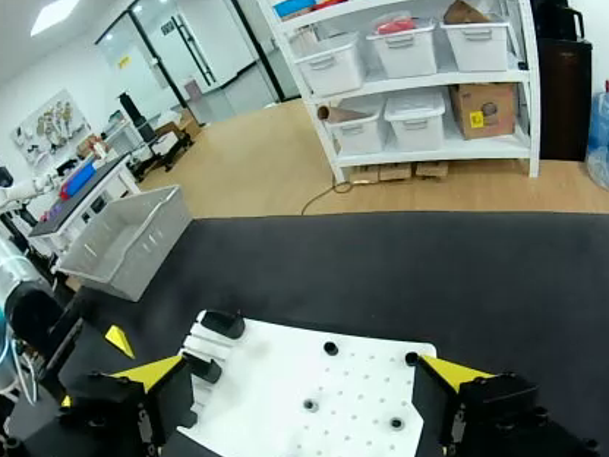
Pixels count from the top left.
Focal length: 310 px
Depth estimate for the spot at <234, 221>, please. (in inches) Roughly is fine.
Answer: 21 inches from the camera.
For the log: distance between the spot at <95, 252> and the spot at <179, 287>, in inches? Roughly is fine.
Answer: 16 inches
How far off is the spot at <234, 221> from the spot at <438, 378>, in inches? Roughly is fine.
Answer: It's about 19 inches.
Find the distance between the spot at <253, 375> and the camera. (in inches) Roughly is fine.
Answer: Roughly 12 inches.
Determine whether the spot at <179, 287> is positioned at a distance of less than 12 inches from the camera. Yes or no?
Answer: No
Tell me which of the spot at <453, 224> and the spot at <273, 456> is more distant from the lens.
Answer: Farther: the spot at <453, 224>
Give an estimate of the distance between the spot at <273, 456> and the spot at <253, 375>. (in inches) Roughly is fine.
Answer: Close to 4 inches.
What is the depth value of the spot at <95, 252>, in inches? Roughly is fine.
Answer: That's 26 inches.
